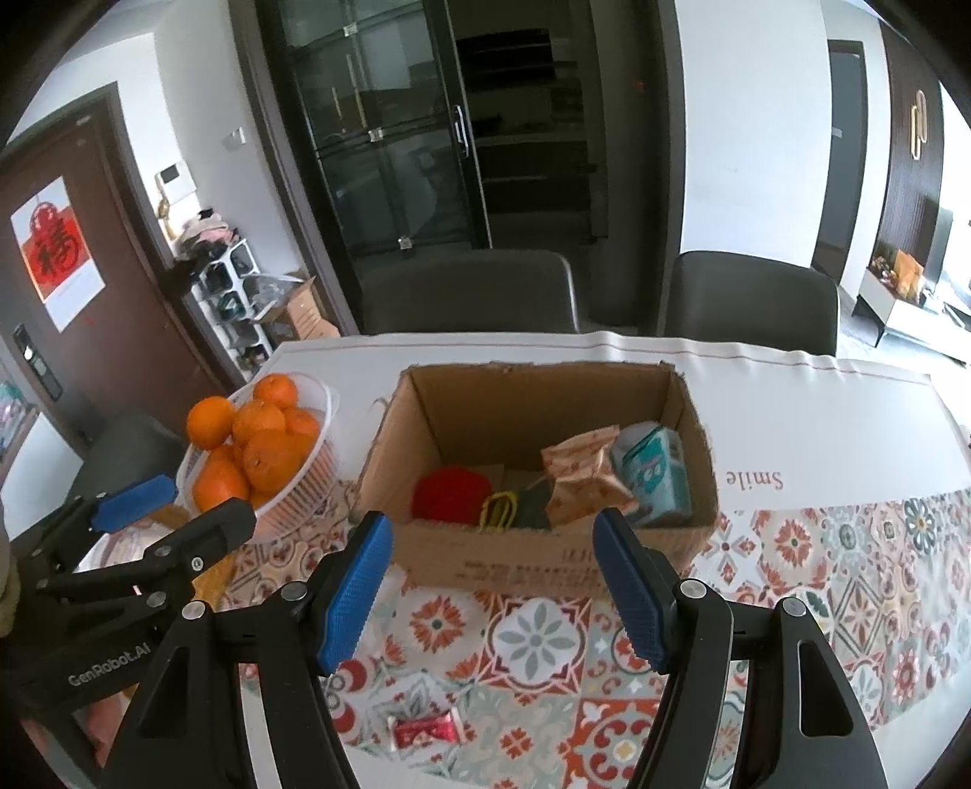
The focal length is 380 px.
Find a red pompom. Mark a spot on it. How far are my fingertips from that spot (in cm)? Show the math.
Where the fingertips would meet: at (494, 521), depth ≈ 12.9 cm
Red pompom: at (453, 494), depth ≈ 33.0 cm
Forward = object depth - fingertip depth = 33.0 - 12.9 = 20.1 cm
Right of the fingertips ≈ -3.5 cm
Down from the fingertips ≈ 3.2 cm
Total distance = sqrt(forward^2 + right^2 + down^2) = sqrt(20.1^2 + (-3.5)^2 + 3.2^2) = 20.7 cm
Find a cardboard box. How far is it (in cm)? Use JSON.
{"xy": [298, 318], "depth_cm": 152.9}
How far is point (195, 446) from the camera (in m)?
0.421
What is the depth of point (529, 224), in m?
2.788
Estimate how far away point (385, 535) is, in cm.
11.4
